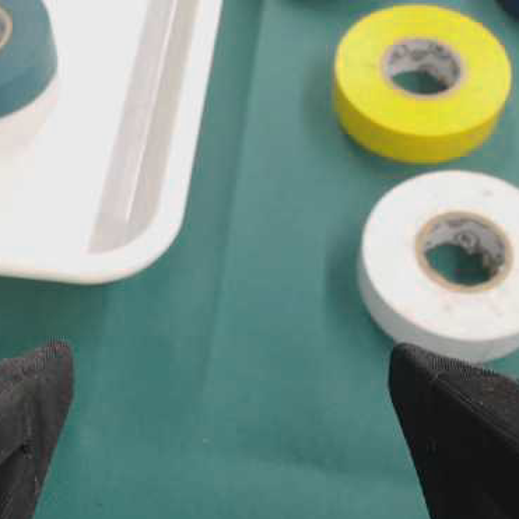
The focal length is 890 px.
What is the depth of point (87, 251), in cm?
36.3
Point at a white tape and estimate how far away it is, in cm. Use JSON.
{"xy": [470, 210], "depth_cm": 35.1}
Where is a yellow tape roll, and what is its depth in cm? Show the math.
Position in the image: (409, 126)
Endpoints: (336, 77), (509, 91)
Size in the image = sqrt((509 - 336)**2 + (91 - 77)**2) = 174 px
Physical size ~ 7.3 cm
Depth = focal length * physical size / size in the image = 890 * 7.3 / 174 = 37.3 cm
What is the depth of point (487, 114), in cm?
37.4
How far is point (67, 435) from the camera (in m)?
0.325
